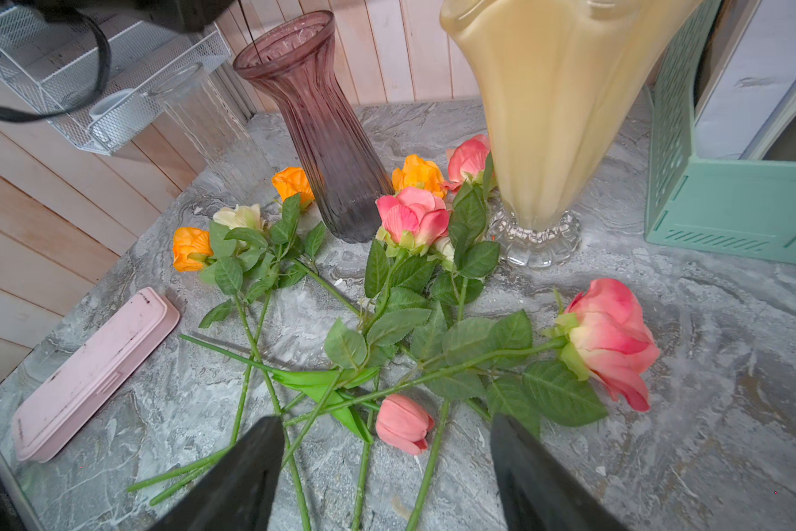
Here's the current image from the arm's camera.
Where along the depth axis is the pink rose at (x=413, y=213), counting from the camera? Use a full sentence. In this image, the depth of the pink rose at (x=413, y=213) is roughly 284 millimetres.
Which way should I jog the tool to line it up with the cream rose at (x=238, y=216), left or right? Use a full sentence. For alignment with the cream rose at (x=238, y=216), the direction of travel is left.
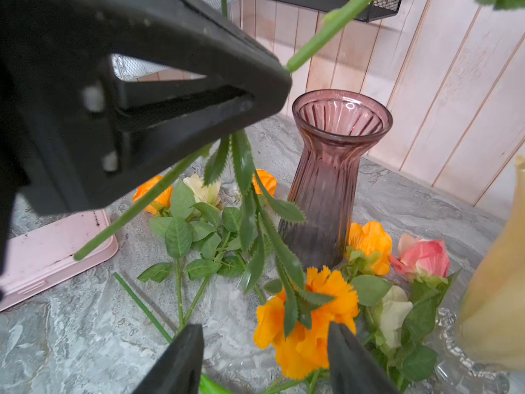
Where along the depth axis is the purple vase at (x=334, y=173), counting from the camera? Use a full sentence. In this image, the depth of the purple vase at (x=334, y=173) is roughly 272 millimetres.
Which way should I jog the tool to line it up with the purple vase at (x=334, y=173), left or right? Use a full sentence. For alignment with the purple vase at (x=334, y=173), the direction of travel is right.
